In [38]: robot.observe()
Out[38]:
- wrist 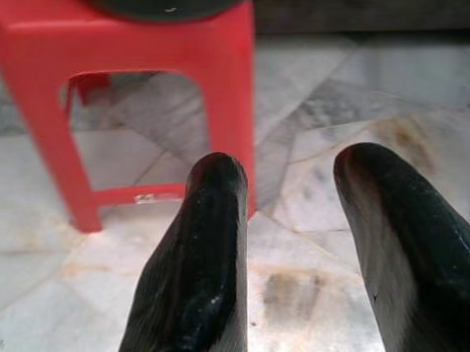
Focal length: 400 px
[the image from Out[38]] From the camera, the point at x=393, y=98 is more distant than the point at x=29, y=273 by 206 millimetres.
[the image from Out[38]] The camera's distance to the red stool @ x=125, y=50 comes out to 393 millimetres.
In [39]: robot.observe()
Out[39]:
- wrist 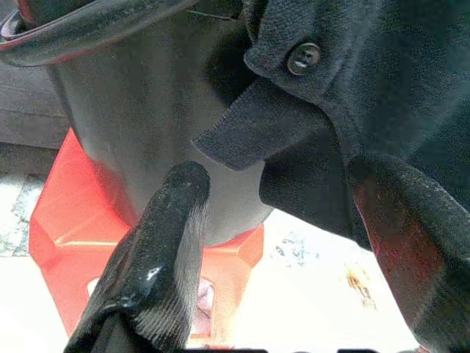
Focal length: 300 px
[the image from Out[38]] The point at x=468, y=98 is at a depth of 915 millimetres.
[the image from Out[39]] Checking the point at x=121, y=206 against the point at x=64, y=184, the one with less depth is the point at x=121, y=206.
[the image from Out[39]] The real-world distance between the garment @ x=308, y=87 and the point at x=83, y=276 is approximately 344 millimetres.
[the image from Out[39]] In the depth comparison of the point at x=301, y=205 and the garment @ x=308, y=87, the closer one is the garment @ x=308, y=87.
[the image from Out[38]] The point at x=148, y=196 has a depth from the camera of 639 millimetres.
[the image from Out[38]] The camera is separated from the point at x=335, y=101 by 885 millimetres.
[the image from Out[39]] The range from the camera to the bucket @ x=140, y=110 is 179 millimetres.
